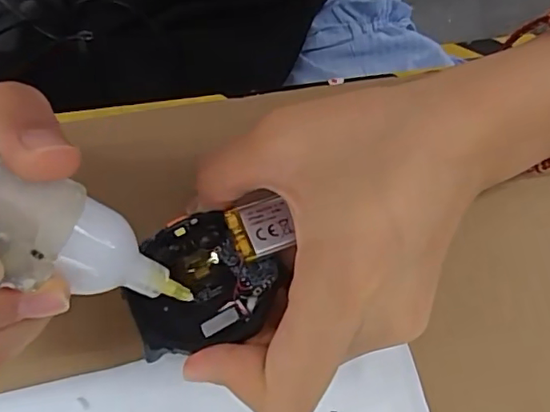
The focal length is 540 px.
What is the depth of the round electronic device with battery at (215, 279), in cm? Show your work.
Endpoints: (125, 299), (287, 263)
Physical size: about 5.8 cm
Size in pixels = sqrt((287 - 125)^2 + (299 - 263)^2) = 166 px
Distance = focal length * physical size / size in pixels = 540 * 5.8 / 166 = 18.9 cm
